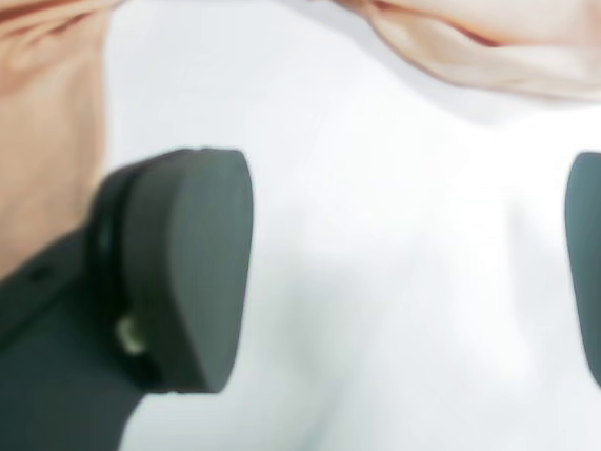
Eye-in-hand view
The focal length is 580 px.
- Checking: how far is the point at <284, 155> from my camera right now?
- That's 21.5 cm.
- What distance is the point at <303, 86> from the camera at?
- Close to 22.2 cm.
- Guess how far the point at <272, 346> is from the lens.
- Estimated at 19.4 cm.
- Estimate how far from the lens the point at <294, 218> is.
- Looks like 20.7 cm.
- Camera-to-point at <392, 351> range?
- Depth: 18.9 cm.
- Which of these two is further from the camera: the point at <317, 89>, the point at <315, 445>?
- The point at <317, 89>.
- Roughly how far is the point at <317, 89> from the point at <294, 218> in the actual scene?
- It's about 5.2 cm.
